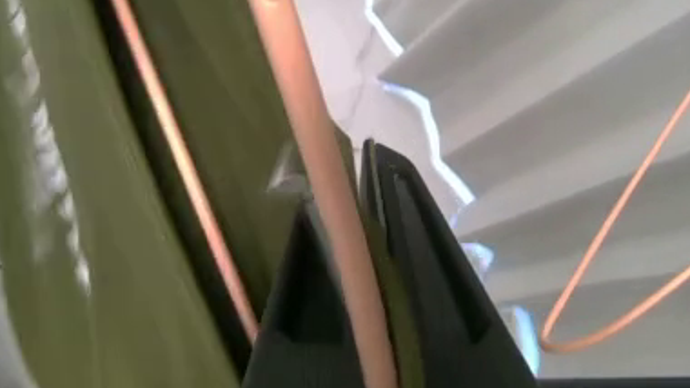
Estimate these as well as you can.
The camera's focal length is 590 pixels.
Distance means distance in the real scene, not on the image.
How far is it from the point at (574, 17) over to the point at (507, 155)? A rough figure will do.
32 cm

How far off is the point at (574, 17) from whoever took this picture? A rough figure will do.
109 cm

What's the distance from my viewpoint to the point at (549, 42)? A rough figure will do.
114 cm

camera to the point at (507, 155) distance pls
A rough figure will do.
129 cm

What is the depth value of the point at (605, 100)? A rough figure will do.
108 cm

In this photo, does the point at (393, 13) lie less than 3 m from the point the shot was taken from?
Yes

